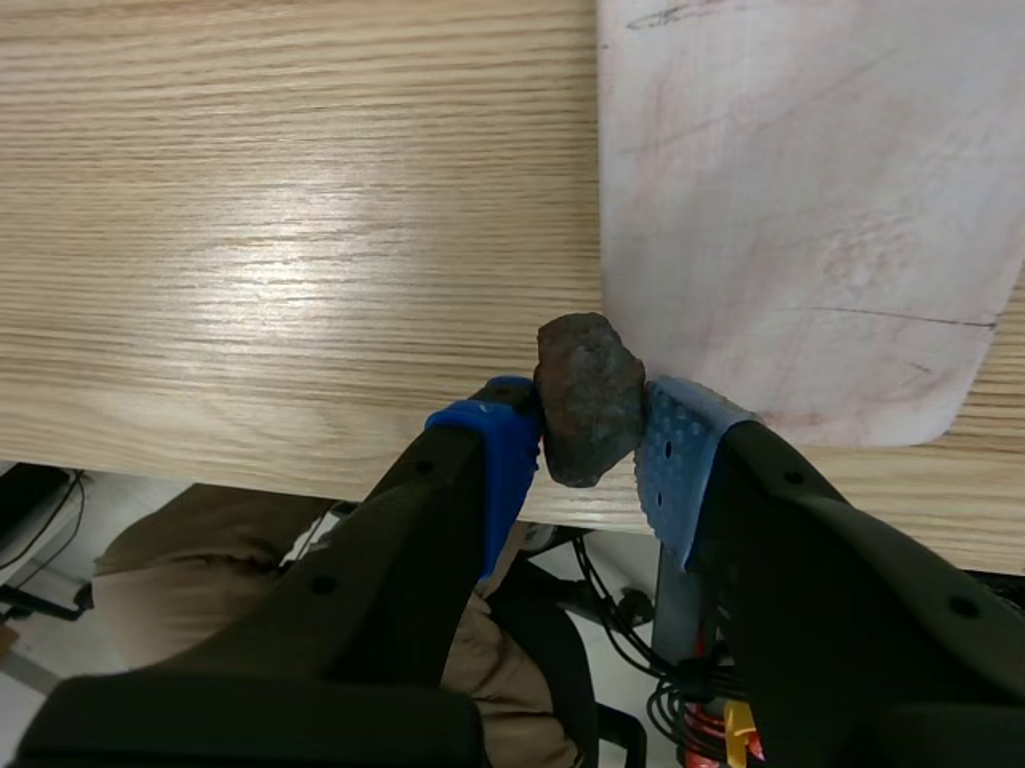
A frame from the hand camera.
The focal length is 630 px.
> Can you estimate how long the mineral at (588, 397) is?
0.034 m
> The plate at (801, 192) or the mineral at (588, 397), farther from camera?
the mineral
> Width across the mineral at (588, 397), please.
0.022 m
